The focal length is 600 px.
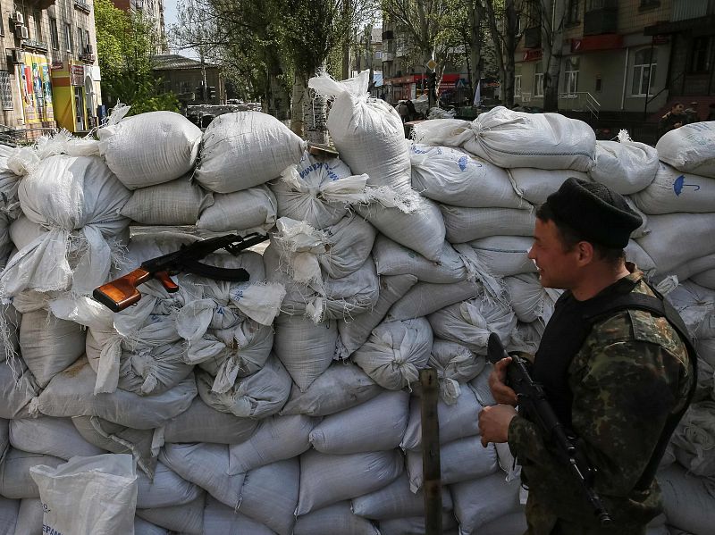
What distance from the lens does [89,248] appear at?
2.14m

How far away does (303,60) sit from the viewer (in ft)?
42.2

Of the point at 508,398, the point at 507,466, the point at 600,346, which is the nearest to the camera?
the point at 600,346

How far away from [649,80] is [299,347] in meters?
22.2

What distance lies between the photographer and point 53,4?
77.6ft

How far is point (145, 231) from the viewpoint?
8.20 ft

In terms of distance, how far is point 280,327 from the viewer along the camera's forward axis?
249cm

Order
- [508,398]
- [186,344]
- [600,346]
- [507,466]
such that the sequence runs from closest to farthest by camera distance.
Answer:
[600,346] → [508,398] → [186,344] → [507,466]

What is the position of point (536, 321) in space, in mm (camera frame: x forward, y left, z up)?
(2807, -836, -250)

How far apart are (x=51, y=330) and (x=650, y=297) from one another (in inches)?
79.2

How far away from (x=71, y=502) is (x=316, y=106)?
302 inches

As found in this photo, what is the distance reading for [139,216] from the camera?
7.59ft

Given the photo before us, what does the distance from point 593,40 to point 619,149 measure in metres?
23.7

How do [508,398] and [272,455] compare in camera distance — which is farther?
[272,455]

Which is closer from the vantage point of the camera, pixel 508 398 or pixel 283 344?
pixel 508 398

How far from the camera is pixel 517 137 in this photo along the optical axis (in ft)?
8.78

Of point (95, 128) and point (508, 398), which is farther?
point (95, 128)

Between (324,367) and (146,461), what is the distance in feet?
2.63

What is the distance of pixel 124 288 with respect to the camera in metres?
2.10

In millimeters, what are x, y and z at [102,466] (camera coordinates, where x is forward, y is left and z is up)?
(2312, 981, -766)

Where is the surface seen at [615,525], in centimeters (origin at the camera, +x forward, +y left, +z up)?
(153, -66, -66)

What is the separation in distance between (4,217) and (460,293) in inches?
73.4

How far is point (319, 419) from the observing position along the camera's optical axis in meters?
2.59
